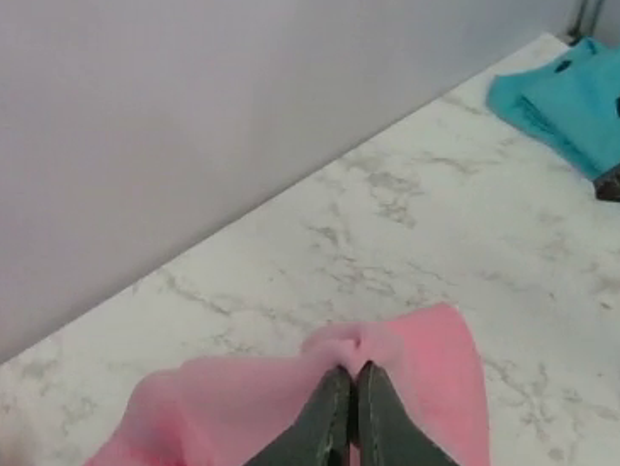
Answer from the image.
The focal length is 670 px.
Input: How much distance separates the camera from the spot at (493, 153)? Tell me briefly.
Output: 810 mm.
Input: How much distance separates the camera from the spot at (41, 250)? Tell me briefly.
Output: 643 mm.
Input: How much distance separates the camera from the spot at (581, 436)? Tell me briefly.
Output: 596 mm.
